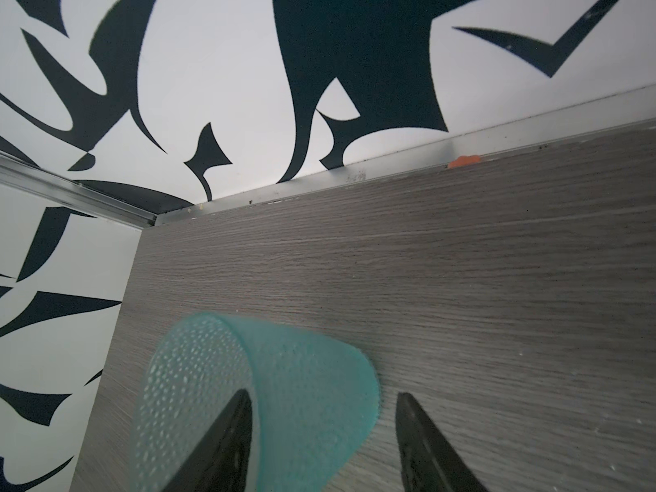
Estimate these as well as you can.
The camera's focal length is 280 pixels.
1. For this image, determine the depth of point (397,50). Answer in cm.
15.4 cm
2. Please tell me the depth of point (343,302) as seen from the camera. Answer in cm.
21.1 cm
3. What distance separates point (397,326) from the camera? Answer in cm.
18.0 cm
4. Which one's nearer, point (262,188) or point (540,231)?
Point (540,231)
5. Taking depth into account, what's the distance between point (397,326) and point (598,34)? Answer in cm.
17.5 cm
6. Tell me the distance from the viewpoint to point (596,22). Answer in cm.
12.6 cm
